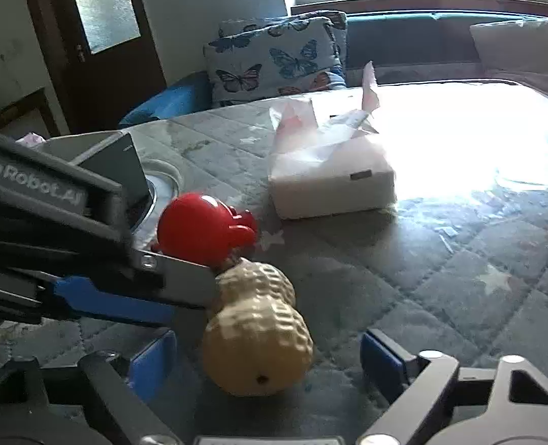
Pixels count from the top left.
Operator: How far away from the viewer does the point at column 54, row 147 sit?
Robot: It's about 421 millimeters away.
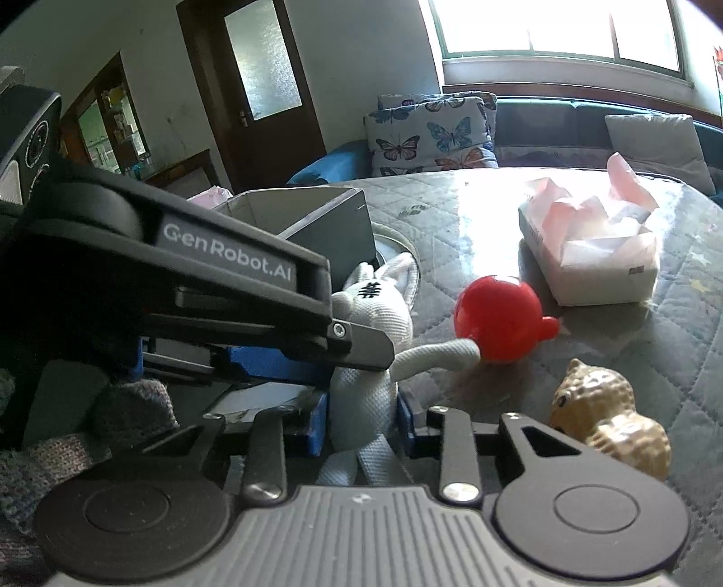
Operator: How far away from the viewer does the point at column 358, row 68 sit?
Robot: It's about 1552 millimeters away.
